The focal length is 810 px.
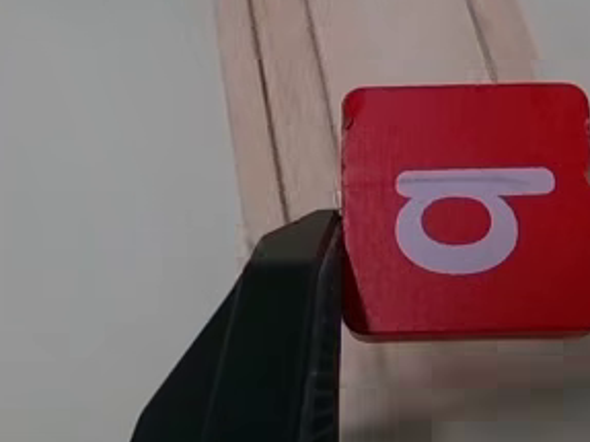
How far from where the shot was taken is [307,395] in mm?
68

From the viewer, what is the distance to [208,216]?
152mm

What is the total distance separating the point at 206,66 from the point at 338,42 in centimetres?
2.7

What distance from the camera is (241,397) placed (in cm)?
6.8

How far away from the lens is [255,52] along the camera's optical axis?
0.164 m

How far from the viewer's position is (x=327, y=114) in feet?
0.511

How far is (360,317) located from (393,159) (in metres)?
0.021

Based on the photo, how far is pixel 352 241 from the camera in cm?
9.8

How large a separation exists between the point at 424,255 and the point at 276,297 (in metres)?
0.025

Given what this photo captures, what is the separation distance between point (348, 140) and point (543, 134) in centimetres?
2.5

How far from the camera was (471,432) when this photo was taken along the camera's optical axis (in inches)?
5.09

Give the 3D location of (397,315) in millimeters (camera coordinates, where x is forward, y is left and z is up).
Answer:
(93, -12, -11)

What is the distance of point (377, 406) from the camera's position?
133 millimetres

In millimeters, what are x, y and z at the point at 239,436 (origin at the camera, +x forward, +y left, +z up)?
(65, 4, -17)

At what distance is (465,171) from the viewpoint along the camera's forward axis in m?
0.100

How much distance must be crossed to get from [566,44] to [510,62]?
1.4 cm

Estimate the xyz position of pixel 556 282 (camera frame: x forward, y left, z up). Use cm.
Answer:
(9.2, -3.0, -0.7)
